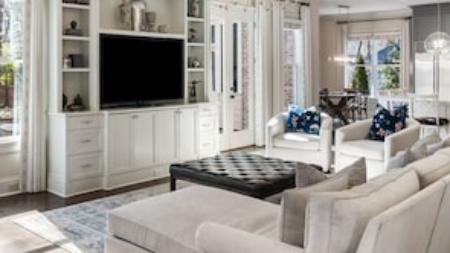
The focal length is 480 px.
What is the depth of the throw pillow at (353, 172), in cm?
278.2
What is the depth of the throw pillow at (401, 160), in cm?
338.9
